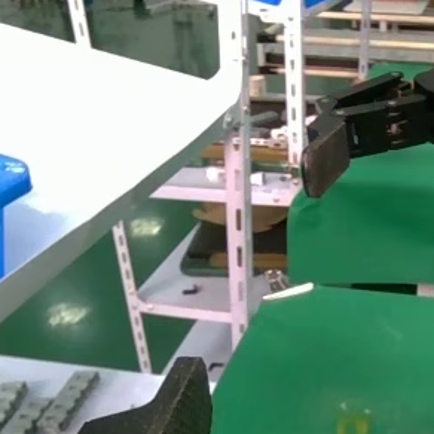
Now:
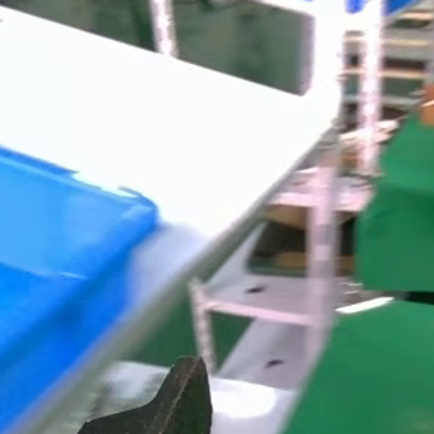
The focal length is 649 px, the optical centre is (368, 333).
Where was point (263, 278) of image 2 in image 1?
[198, 279]
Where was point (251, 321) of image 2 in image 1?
[193, 324]
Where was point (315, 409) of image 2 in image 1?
[234, 393]
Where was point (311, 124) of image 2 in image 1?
[215, 104]
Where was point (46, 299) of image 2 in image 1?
out of view
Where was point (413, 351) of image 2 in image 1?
[337, 334]
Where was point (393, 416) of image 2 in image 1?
[315, 398]
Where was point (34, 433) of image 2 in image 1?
out of view
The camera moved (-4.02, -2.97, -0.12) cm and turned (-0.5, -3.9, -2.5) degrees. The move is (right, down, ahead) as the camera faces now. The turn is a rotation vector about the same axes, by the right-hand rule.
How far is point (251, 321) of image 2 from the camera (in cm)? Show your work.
Match in image 1: (193, 324)
Lens distortion: small
Corrected for the turn = (193, 324) rotated by (0.5, 3.9, 2.5) degrees = (240, 312)
Disparity in x = 240 − 251 = -11 px
Pixels from centre = 240 − 368 = -128 px
Depth = (focal length × move right − pixels from centre × move ahead) ÷ disparity = (649 × (-4.02) − (-128) × (-0.12)) ÷ (-11) = (-2608.98 − 15.36) ÷ (-11) = -2624.34 ÷ (-11) = 238.6 cm
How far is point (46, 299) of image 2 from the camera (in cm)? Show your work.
Match in image 1: out of view, so can't triangulate
Estimated depth ≈ 28.8 cm
